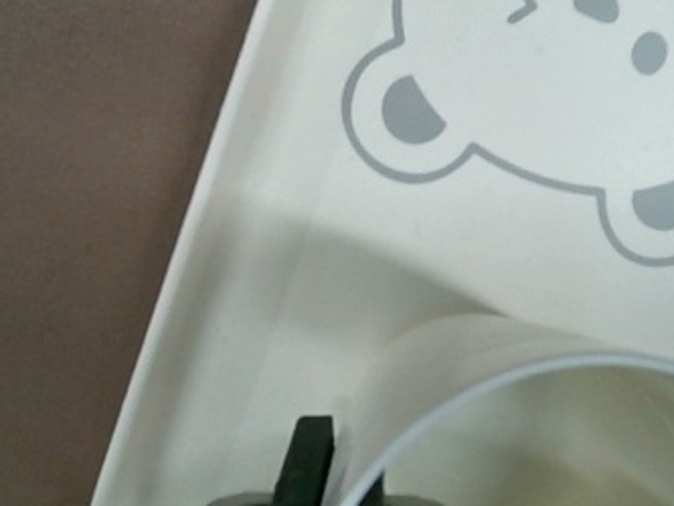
point (35, 96) distance from lens ... 17.1 centimetres
point (302, 464) vs point (156, 326) nearer camera ... Point (302, 464)
estimated depth of point (527, 197) ... 17.4 centimetres
point (353, 79) camera distance ... 16.8 centimetres
point (527, 197) distance from point (156, 326) ... 8.6 centimetres
depth of point (278, 112) ... 16.9 centimetres
3D distance between point (211, 438) and point (353, 79) ... 8.5 centimetres
